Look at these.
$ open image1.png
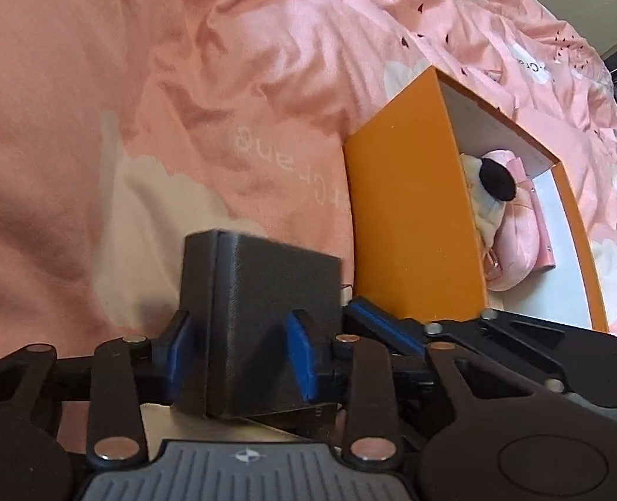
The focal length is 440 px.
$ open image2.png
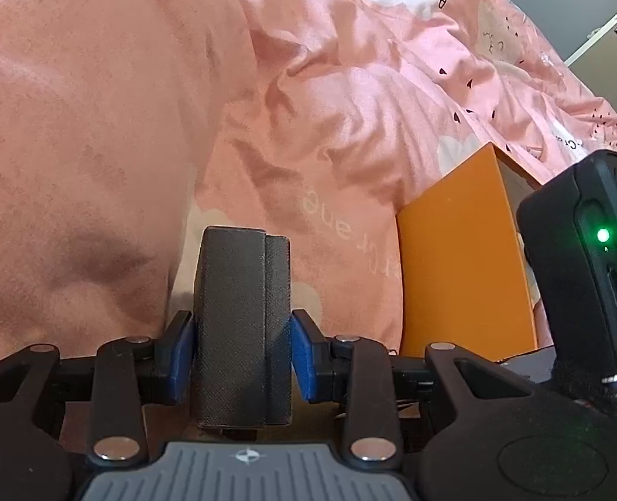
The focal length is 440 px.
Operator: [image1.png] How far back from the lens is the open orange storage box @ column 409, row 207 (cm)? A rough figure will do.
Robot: 29 cm
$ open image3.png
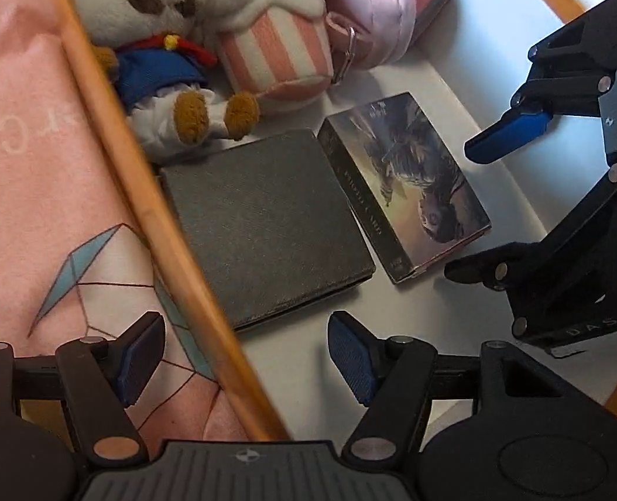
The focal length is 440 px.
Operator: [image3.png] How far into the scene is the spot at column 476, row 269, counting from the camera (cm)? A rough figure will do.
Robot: 19 cm
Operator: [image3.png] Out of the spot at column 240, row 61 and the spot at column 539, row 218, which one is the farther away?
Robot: The spot at column 539, row 218
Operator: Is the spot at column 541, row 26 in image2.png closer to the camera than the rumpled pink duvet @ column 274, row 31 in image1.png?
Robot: No
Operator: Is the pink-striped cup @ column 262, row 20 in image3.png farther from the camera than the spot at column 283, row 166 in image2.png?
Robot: No
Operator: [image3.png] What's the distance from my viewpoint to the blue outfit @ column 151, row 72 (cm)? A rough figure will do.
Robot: 16 cm
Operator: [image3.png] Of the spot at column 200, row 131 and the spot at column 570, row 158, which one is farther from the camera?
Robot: The spot at column 570, row 158
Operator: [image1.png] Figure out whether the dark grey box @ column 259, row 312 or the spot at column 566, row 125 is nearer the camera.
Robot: The dark grey box @ column 259, row 312
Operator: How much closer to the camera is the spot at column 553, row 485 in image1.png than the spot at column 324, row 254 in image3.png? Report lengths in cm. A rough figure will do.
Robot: 13 cm
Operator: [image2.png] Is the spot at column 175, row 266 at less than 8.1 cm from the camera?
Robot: No
